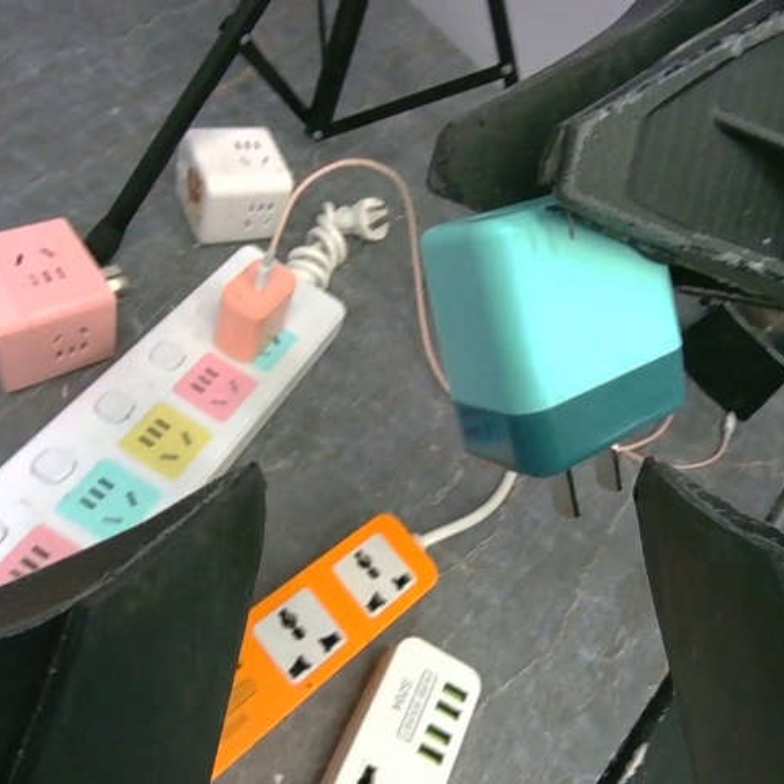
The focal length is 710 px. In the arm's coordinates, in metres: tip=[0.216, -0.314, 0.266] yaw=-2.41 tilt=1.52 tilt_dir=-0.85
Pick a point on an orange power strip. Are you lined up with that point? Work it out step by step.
Orange power strip: pixel (320, 613)
Spot straight below the gripper: (452, 482)
Offset right in the image ≈ 0.015 m (as if seen from straight overhead; perspective puts the point's pixel left of the landing spot)
Offset up in the image ≈ 0.046 m (as if seen from straight overhead; perspective puts the point's pixel below the landing spot)
Image right, in the arm's axes = (cos(yaw), sin(yaw)) = (cos(-2.41), sin(-2.41)) = (-0.744, -0.668)
Image up, in the arm's axes = (-sin(yaw), cos(yaw)) = (0.668, -0.744)
Move = offset right × image right + offset up × image up = 0.015 × (-0.744, -0.668) + 0.046 × (0.668, -0.744) = (0.020, -0.044) m
Target = tip + move = (0.216, -0.314) + (0.020, -0.044) = (0.236, -0.358) m
Length of the move = √(0.020² + (-0.044)²) = 0.048 m
Lined up (within 0.02 m)? 0.048 ≥ 0.02, so no
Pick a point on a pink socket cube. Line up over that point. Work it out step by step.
Pink socket cube: pixel (28, 301)
Spot straight below the gripper: (452, 482)
Offset right in the image ≈ -0.152 m
Offset up in the image ≈ 0.166 m
Image right, in the arm's axes = (cos(yaw), sin(yaw)) = (cos(-2.41), sin(-2.41)) = (-0.744, -0.668)
Image up, in the arm's axes = (-sin(yaw), cos(yaw)) = (0.668, -0.744)
Move = offset right × image right + offset up × image up = -0.152 × (-0.744, -0.668) + 0.166 × (0.668, -0.744) = (0.224, -0.022) m
Target = tip + move = (0.216, -0.314) + (0.224, -0.022) = (0.440, -0.336) m
Length of the move = √(0.224² + (-0.022)²) = 0.225 m
Lined up already (within 0.02 m)? 0.225 ≥ 0.02, so no
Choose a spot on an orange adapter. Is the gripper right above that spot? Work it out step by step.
Orange adapter: pixel (252, 309)
Spot straight below the gripper: (452, 482)
Offset right in the image ≈ -0.049 m
Offset up in the image ≈ 0.186 m
Image right, in the arm's axes = (cos(yaw), sin(yaw)) = (cos(-2.41), sin(-2.41)) = (-0.744, -0.668)
Image up, in the arm's axes = (-sin(yaw), cos(yaw)) = (0.668, -0.744)
Move = offset right × image right + offset up × image up = -0.049 × (-0.744, -0.668) + 0.186 × (0.668, -0.744) = (0.161, -0.106) m
Target = tip + move = (0.216, -0.314) + (0.161, -0.106) = (0.377, -0.420) m
Length of the move = √(0.161² + (-0.106)²) = 0.193 m
Lined up (within 0.02 m)? 0.193 ≥ 0.02, so no
